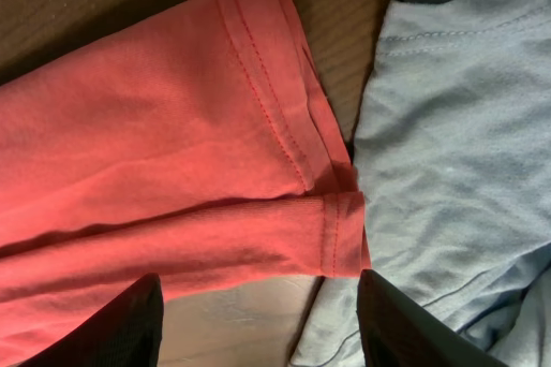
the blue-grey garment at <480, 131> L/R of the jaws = right
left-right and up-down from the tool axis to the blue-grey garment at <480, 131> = right by 3.8 in, up by 1.0 in
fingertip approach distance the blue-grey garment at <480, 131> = 2.9 in
